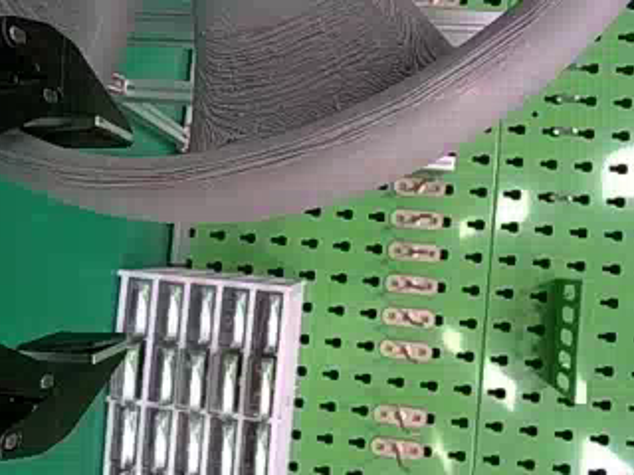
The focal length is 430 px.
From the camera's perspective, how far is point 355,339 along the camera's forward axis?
0.655 m

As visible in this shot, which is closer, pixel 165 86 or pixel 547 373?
pixel 165 86

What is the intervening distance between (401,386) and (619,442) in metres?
0.315

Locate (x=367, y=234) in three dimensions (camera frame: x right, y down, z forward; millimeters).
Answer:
(78, -4, 663)

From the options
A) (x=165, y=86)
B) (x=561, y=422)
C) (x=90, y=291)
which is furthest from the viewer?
(x=561, y=422)

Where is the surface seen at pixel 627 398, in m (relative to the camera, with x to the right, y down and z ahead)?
(0.449, 0.234, 0.615)

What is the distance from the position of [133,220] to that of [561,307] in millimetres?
608

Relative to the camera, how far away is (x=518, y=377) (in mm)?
632

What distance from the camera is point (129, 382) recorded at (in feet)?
1.699

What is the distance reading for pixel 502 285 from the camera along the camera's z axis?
641 millimetres

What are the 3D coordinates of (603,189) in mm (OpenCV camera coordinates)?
(424, -72, 635)

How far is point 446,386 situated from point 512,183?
322 millimetres

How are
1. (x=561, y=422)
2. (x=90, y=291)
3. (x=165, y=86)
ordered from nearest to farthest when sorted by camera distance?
1. (x=165, y=86)
2. (x=90, y=291)
3. (x=561, y=422)

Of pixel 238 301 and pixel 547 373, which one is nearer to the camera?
pixel 238 301

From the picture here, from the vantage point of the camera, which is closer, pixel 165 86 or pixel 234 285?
pixel 165 86

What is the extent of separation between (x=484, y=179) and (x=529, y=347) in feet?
0.853

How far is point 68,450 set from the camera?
476mm

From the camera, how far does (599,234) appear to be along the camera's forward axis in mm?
632

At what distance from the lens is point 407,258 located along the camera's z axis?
0.655 metres

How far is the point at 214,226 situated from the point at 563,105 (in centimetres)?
56.7

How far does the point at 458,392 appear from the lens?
2.085 ft

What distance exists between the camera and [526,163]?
0.647m

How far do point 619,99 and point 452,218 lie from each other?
0.303m
